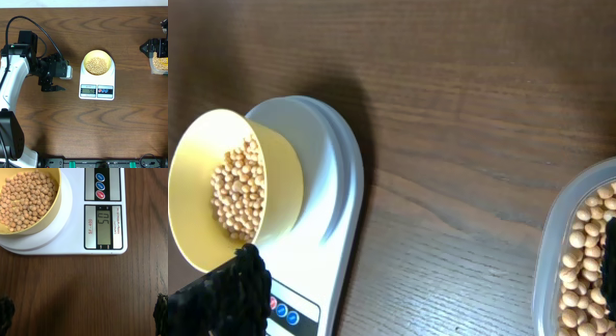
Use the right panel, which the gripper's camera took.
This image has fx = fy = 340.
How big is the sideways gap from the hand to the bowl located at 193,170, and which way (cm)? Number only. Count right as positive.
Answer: -19.2
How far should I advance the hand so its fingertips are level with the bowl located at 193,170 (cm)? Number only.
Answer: 17.1
